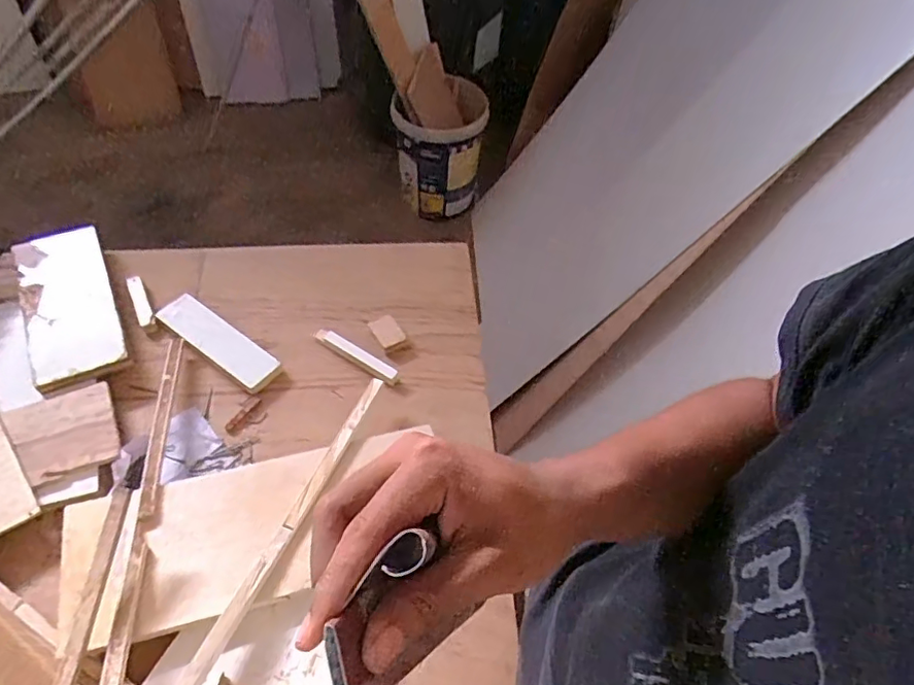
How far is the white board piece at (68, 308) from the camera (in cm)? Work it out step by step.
Opposite edges: (45, 236), (81, 378)
Physical span ≈ 20.5 cm
Span in pixels = sqrt((81 - 45)^2 + (378 - 236)^2) = 146 px
Focal length ≈ 580 px
Distance from the camera = focal length * physical span / span in pixels = 580 * 20.5 / 146 = 81.4 cm
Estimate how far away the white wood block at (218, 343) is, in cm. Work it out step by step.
Opposite edges: (170, 302), (271, 382)
Physical span ≈ 18.0 cm
Span in pixels = sqrt((271 - 170)^2 + (382 - 302)^2) = 129 px
Distance from the camera = focal length * physical span / span in pixels = 580 * 18.0 / 129 = 80.9 cm
